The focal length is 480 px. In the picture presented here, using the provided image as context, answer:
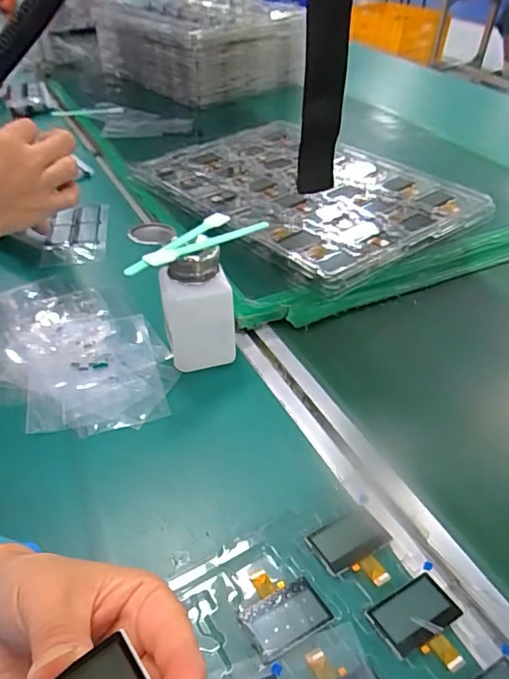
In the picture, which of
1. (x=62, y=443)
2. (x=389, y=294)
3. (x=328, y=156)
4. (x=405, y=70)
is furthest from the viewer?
(x=405, y=70)

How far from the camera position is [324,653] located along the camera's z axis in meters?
0.23

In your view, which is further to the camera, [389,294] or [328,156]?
[389,294]

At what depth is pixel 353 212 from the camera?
60.0 centimetres

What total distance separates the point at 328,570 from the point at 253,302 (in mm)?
270

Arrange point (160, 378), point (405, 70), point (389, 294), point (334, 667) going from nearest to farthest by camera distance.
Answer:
1. point (334, 667)
2. point (160, 378)
3. point (389, 294)
4. point (405, 70)

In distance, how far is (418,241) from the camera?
1.783 feet

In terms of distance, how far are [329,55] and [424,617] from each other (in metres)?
0.30

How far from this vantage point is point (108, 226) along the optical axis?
2.036 ft

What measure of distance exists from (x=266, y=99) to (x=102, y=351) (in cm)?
68.3

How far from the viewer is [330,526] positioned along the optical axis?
0.29m

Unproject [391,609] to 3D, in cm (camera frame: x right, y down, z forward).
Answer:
(7.8, 15.5, 25.2)

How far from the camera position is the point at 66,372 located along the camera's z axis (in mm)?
412

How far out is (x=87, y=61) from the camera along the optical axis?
124.6 centimetres

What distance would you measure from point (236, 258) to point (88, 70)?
0.91m

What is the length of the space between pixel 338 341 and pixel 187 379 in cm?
15.1

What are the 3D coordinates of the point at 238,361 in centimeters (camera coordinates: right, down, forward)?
(-1.6, 2.6, 42.9)

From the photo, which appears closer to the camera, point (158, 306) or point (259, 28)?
point (158, 306)

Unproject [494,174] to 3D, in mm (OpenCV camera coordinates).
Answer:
(362, -230, 840)

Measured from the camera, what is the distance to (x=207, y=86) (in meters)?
0.93

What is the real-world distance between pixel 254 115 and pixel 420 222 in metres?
0.47

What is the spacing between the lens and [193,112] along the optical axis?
92.0 cm

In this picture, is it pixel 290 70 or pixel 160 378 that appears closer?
pixel 160 378
